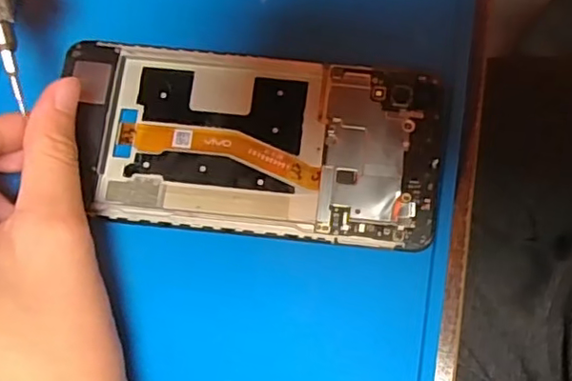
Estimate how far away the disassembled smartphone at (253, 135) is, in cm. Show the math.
Opposite edges: (77, 128), (441, 161)
Actual size across the view: about 14.1 cm
Apparent size = sqrt((441 - 77)^2 + (161 - 128)^2) = 365 px
Focal length: about 590 px
Depth = focal length * actual size / apparent size = 590 * 14.1 / 365 = 22.8 cm
